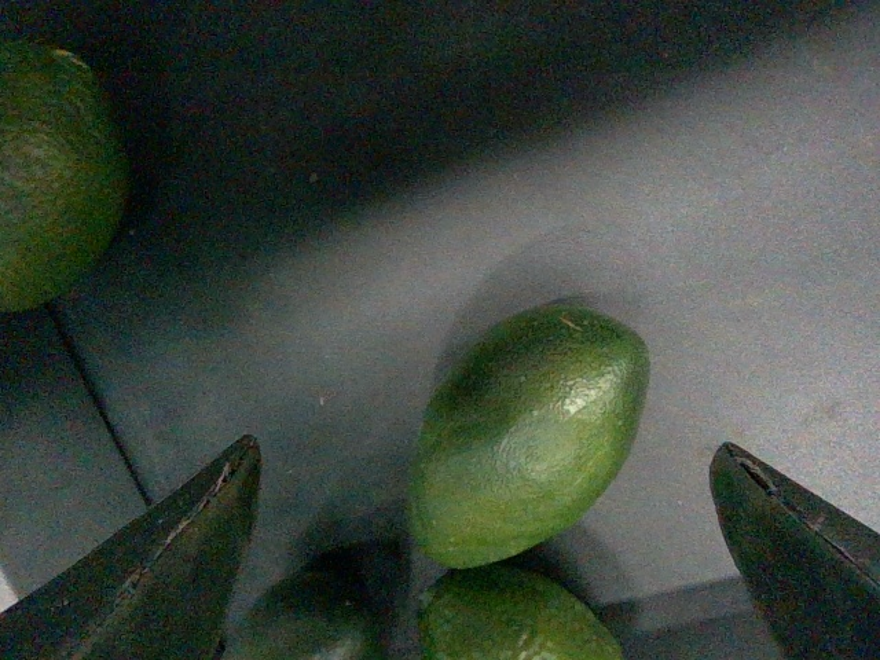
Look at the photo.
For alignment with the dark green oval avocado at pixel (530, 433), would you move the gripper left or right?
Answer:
right
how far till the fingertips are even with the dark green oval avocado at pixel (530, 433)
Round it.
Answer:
3 cm
